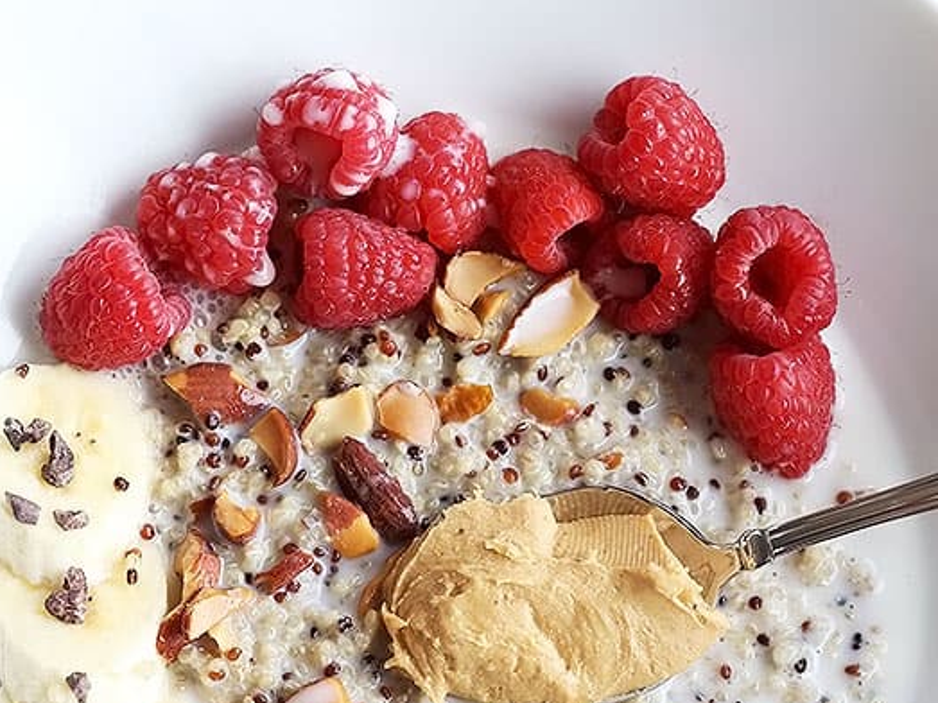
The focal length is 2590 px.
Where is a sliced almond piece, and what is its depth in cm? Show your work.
Pixel: (551, 318)
Endpoints: (506, 355), (587, 287)
Apparent size = sqrt((587 - 506)**2 + (355 - 287)**2) = 106 px
True size ~ 1.6 cm
Depth = focal length * true size / apparent size = 2590 * 1.6 / 106 = 39.1 cm
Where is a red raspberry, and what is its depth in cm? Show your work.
Pixel: (653, 147)
Endpoints: (603, 104), (712, 196)
Apparent size = sqrt((712 - 603)**2 + (196 - 104)**2) = 143 px
True size ~ 2.1 cm
Depth = focal length * true size / apparent size = 2590 * 2.1 / 143 = 38.0 cm
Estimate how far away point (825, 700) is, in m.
0.384
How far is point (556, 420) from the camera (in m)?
0.387
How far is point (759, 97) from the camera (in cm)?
38.6
